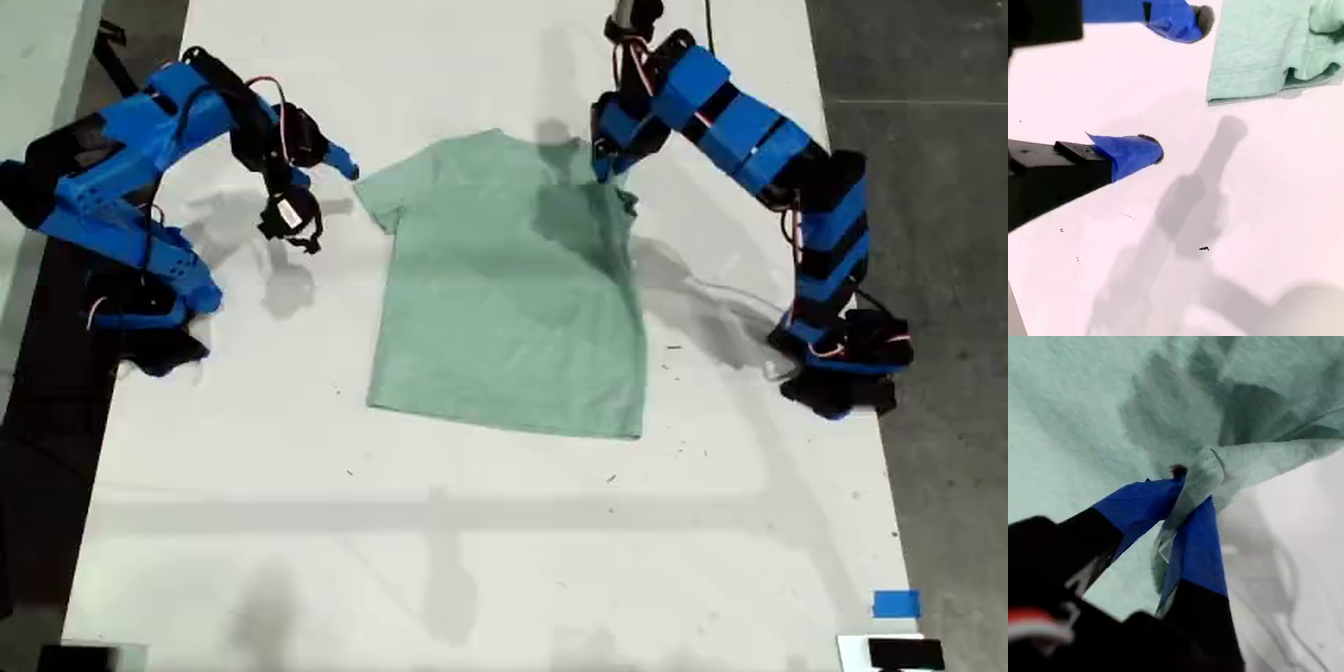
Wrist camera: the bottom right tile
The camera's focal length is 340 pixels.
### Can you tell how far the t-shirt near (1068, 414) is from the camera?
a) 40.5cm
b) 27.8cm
b) 27.8cm

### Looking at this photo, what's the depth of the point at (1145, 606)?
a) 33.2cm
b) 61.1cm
a) 33.2cm

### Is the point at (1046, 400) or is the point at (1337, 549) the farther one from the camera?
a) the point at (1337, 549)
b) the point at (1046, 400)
b) the point at (1046, 400)

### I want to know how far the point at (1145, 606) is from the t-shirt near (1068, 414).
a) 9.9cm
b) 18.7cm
b) 18.7cm

